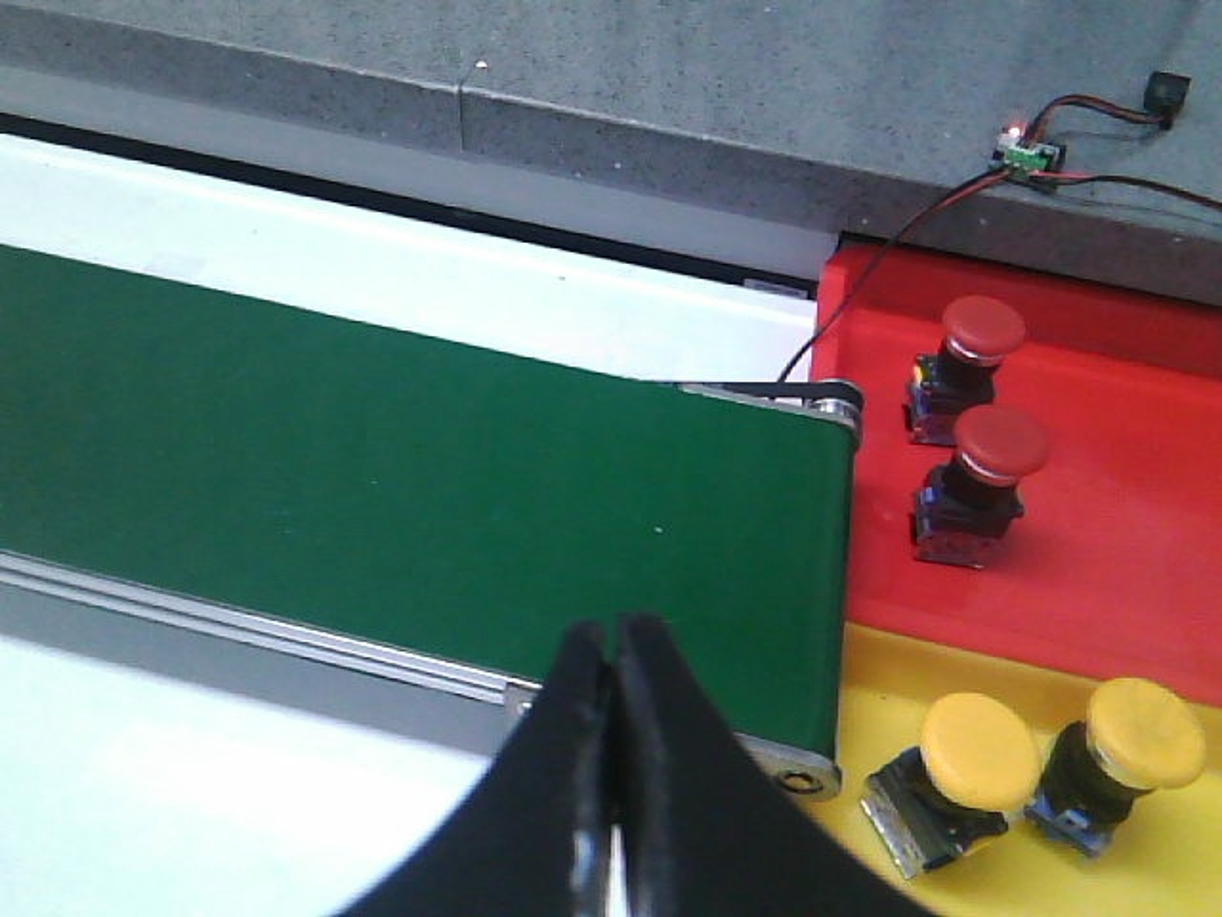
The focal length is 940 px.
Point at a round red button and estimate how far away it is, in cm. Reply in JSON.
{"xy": [1003, 447], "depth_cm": 38.3}
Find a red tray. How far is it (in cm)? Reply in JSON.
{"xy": [1100, 587], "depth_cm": 43.0}
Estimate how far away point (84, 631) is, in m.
0.394
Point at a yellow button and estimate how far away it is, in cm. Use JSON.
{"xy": [978, 749], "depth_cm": 29.8}
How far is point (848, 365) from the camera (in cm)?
52.1
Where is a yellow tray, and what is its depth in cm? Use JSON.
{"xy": [1159, 868], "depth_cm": 35.3}
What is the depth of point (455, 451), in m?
0.377
